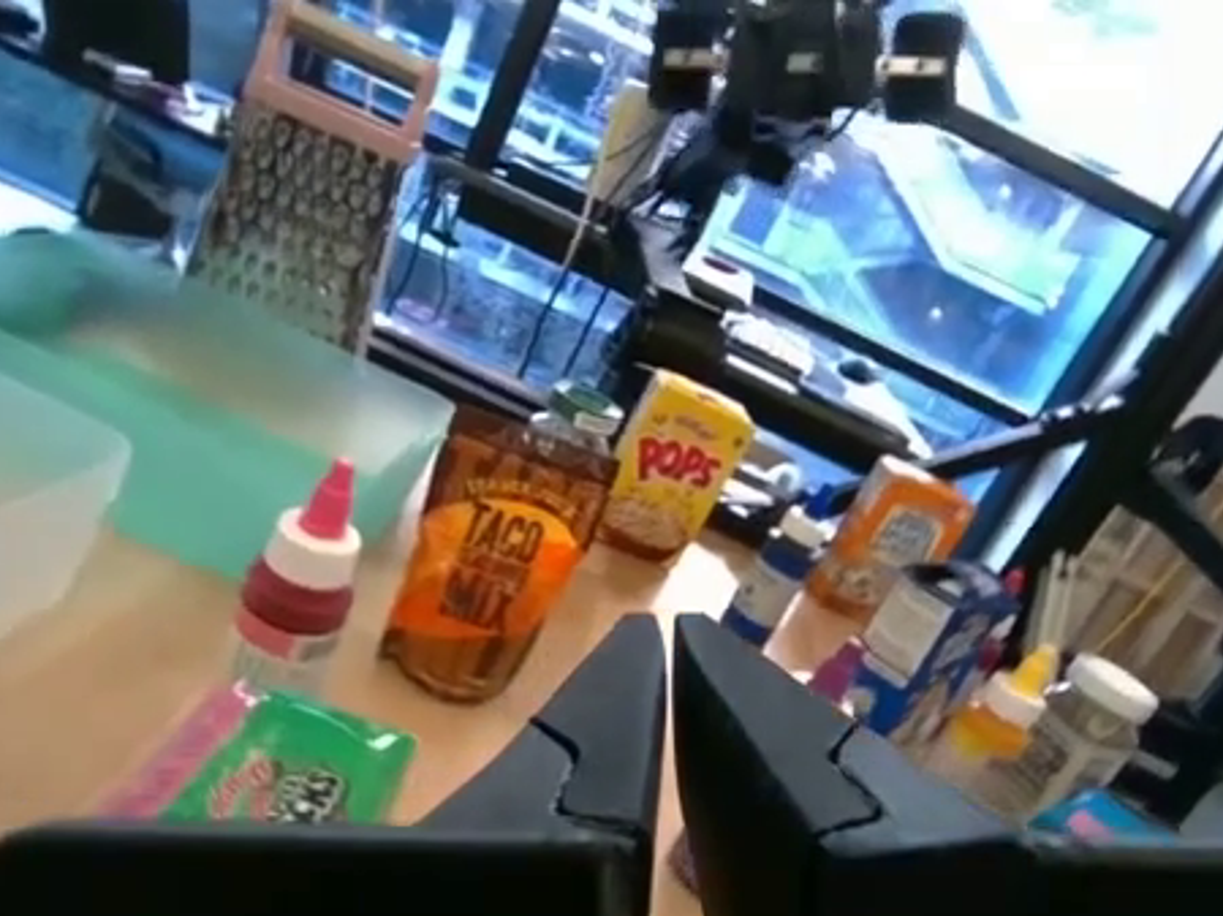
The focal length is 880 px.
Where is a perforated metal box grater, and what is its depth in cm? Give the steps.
Pixel: (305, 202)
Endpoints: (228, 147), (398, 198)
Span in pixels = √((398 − 228)² + (198 − 147)²) = 177 px
True span ≈ 11.1 cm
Depth = focal length × true span ÷ span in pixels = 880 × 11.1 ÷ 177 = 55.2 cm
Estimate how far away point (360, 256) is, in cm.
60.8
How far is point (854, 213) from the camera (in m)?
3.289
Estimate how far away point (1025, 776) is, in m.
0.492
